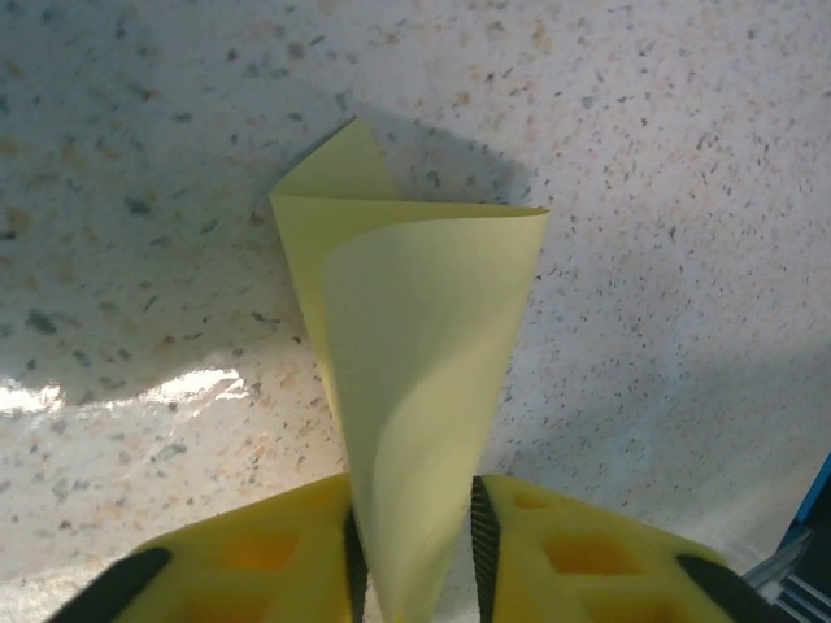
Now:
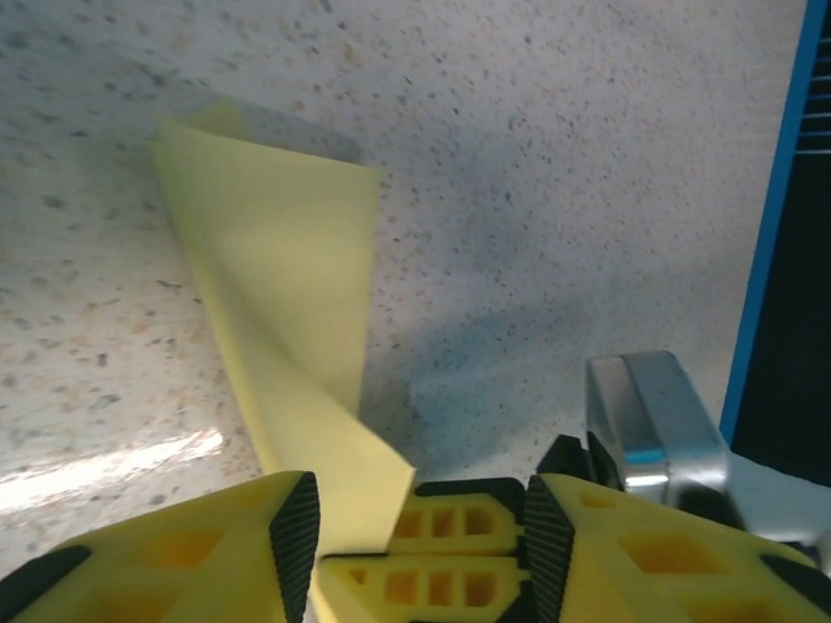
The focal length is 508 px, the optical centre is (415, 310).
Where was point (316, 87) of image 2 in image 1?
[489, 75]
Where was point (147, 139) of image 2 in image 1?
[268, 130]
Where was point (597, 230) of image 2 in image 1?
[755, 276]
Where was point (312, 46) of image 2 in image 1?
[497, 19]
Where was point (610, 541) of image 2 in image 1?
on the gripper
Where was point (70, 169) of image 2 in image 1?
[165, 164]
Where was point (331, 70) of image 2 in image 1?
[513, 55]
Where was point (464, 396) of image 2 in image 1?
[565, 455]
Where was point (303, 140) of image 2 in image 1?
[459, 146]
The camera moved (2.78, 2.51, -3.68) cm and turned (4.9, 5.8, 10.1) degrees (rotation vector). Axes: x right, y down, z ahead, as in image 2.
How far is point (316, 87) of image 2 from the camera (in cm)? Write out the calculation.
Match in image 1: (489, 75)
Lens distortion: small
With the camera's turn undone = (489, 75) rotated by (-4.9, -5.8, -10.1) degrees = (399, 122)
Disparity in x = 399 - 316 = 83 px
Pixels from centre = 399 - 415 = -16 px
Depth = (focal length · move right - pixels from centre · move ahead) / disparity = (508 · 2.78 - (-16) · (-3.68)) / 83 = (1412.24 - 58.88) / 83 = 1353.36 / 83 = 16.3 cm
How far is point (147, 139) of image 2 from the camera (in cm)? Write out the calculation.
Match in image 1: (268, 130)
Lens distortion: small
With the camera's turn undone = (268, 130) rotated by (-4.9, -5.8, -10.1) degrees = (189, 205)
Disparity in y = 205 - 139 = 66 px
Pixels from centre = 205 - 310 = -105 px
Depth = (focal length · move down - pixels from centre · move ahead) / disparity = (508 · 2.51 - (-105) · (-3.68)) / 66 = (1275.08 - 386.4) / 66 = 888.68 / 66 = 13.5 cm
